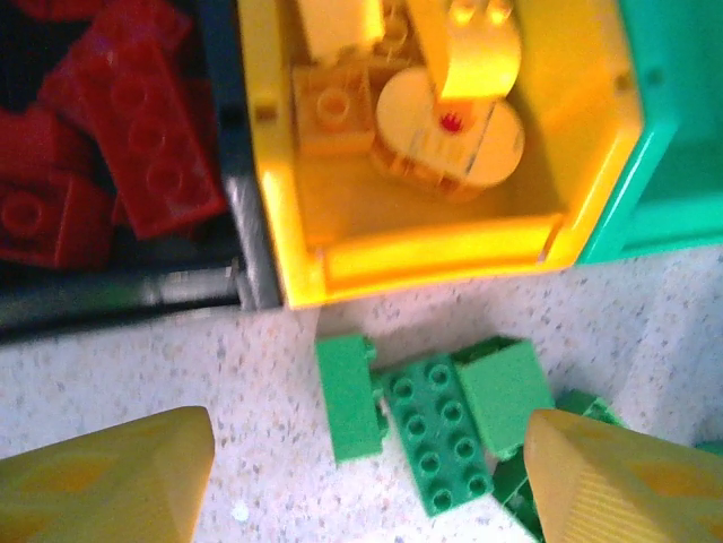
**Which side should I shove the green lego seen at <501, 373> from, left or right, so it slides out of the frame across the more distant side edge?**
Right

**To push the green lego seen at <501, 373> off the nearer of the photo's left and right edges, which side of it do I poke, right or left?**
Left

